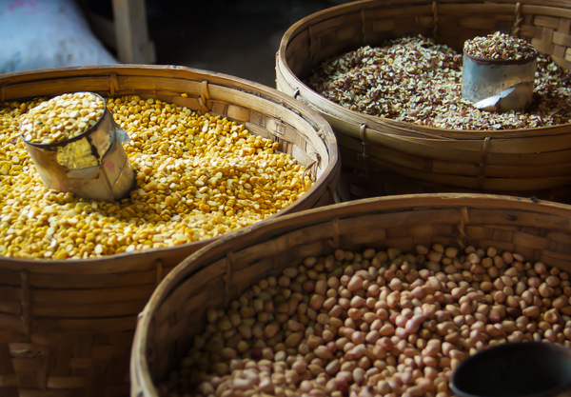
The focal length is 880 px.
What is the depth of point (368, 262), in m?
0.679
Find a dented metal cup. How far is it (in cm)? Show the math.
Location: (88, 162)
Endpoints: (33, 161), (129, 163)
Apparent size = sqrt((129 - 33)**2 + (163 - 161)**2) = 96 px
Actual size ~ 8.0 cm
Depth = focal length * actual size / apparent size = 880 * 8.0 / 96 = 73.3 cm
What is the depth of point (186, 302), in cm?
61.5
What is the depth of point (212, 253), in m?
0.622
